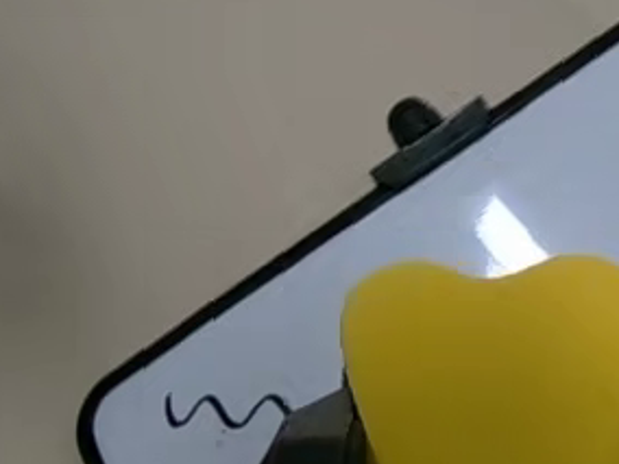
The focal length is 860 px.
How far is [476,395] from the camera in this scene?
0.09m

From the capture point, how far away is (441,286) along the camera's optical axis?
92 mm

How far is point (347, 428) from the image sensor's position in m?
0.09

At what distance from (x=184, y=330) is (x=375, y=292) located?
0.12 meters

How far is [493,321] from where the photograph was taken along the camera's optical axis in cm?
8.8

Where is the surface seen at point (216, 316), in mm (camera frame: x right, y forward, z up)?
(-21, 200, -20)

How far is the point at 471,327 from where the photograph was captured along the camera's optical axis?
8.8cm

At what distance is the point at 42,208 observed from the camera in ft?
0.93

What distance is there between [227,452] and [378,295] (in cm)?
10.2

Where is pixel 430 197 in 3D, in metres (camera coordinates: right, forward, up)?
(0.027, 0.195, 0.008)

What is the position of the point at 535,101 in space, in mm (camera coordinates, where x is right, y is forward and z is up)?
(52, 198, 30)

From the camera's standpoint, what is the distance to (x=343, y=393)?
0.308 feet

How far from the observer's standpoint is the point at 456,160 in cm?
19.7

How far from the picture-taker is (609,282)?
0.09 metres
